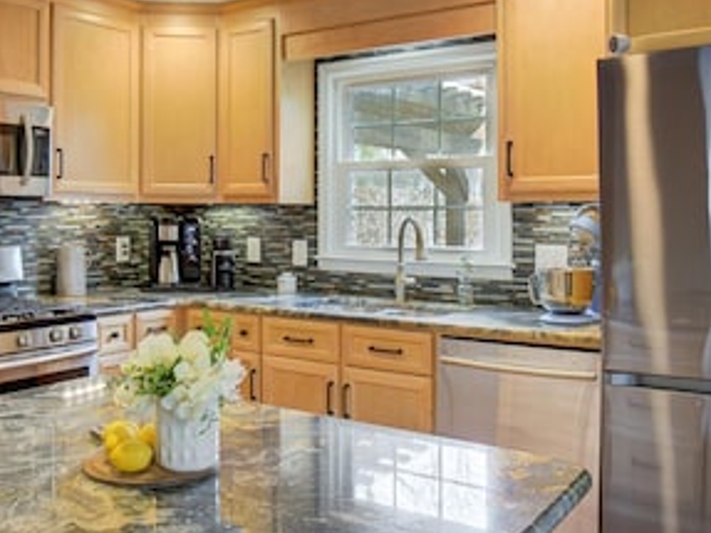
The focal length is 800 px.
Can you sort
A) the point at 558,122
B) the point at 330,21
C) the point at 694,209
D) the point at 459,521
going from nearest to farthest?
the point at 459,521
the point at 694,209
the point at 558,122
the point at 330,21

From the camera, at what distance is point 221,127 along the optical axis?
157 inches

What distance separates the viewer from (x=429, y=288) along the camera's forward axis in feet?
12.4

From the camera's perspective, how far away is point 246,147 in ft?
12.9

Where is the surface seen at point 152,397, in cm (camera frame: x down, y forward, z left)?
(22, 133, 35)

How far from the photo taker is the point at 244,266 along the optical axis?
436 centimetres

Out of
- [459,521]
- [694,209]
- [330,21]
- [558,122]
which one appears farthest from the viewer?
[330,21]

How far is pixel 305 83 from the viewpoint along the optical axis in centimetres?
403

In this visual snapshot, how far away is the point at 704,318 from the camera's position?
2397mm

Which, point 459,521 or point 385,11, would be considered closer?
point 459,521

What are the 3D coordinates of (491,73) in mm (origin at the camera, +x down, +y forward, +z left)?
(-885, 3658, -607)

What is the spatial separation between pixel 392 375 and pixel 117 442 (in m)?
1.90

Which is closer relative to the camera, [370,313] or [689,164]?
[689,164]

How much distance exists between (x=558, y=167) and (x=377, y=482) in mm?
1969

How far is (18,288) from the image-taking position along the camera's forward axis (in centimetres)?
364

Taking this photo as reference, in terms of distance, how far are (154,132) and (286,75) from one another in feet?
2.42

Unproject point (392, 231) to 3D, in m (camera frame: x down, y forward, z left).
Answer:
(-0.18, 3.97, -0.17)

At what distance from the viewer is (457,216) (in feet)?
12.4

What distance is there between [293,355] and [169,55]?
1.70m

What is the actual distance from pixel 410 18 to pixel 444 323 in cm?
135

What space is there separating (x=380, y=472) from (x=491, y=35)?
252 centimetres

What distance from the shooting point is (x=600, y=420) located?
2.68 metres

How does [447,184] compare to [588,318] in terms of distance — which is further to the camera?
[447,184]
